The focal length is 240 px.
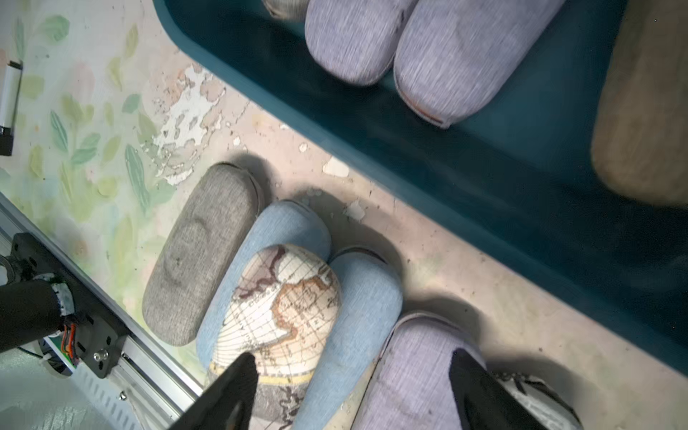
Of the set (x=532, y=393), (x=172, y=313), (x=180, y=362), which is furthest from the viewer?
(x=180, y=362)

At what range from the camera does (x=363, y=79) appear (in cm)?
14.8

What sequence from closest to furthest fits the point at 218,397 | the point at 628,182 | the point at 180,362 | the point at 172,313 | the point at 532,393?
the point at 218,397 < the point at 628,182 < the point at 532,393 < the point at 172,313 < the point at 180,362

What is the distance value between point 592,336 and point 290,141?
239 millimetres

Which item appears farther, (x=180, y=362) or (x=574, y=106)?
(x=180, y=362)

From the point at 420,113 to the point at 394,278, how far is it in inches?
3.85

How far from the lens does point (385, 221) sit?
0.18 m

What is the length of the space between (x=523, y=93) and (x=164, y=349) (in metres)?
0.38

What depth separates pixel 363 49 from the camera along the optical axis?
0.14 meters

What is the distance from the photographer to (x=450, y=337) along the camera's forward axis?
147mm

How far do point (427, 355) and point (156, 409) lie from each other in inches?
12.38

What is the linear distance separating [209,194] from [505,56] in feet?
0.67

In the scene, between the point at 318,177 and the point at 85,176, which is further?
the point at 85,176

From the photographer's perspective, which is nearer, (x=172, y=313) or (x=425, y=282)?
(x=425, y=282)

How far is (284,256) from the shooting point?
5.39 inches

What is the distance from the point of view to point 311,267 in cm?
13.5

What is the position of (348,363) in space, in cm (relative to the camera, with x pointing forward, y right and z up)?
(16.6, 0.3, -9.6)

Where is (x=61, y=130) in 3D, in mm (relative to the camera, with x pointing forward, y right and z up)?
(279, -323, 90)

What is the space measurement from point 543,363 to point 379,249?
126mm

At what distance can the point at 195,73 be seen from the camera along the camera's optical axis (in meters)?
0.22

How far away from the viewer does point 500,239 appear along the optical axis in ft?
0.32

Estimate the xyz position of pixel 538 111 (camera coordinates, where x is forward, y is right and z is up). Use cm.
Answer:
(14.5, 11.6, 5.7)

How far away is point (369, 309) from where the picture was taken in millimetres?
160
